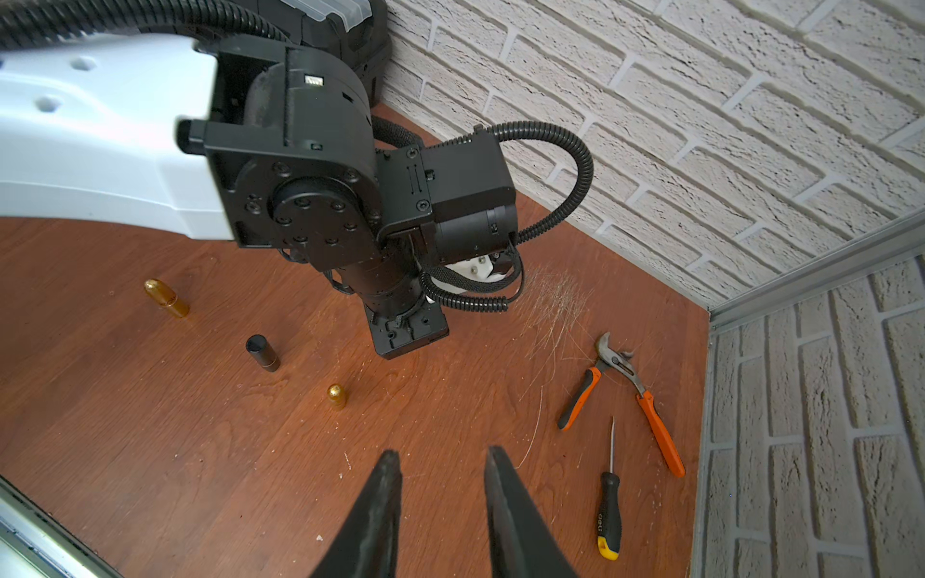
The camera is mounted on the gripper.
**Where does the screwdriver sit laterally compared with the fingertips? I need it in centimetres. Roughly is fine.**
20 centimeters to the right.

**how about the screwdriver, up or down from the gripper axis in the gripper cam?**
Down.

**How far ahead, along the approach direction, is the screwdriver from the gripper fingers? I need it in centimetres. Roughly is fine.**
18 centimeters.

